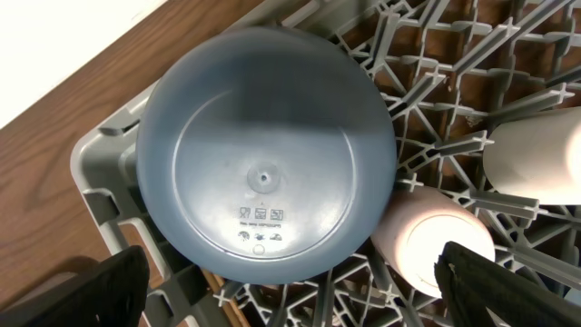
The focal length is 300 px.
[INFO] camera-to-point <51, 309> distance: 6 cm
[INFO] point <14, 182> depth (from camera): 37 cm
[INFO] point <263, 173> observed depth: 19 cm
[INFO] distance from point <263, 173> to point <14, 182>: 37 cm
[INFO] direct distance point <580, 173>–point <51, 309>: 24 cm
[INFO] point <236, 179> distance to camera: 19 cm
[INFO] point <157, 152>–point <236, 179> distance: 6 cm
[INFO] lens-to-point <160, 184> distance: 20 cm
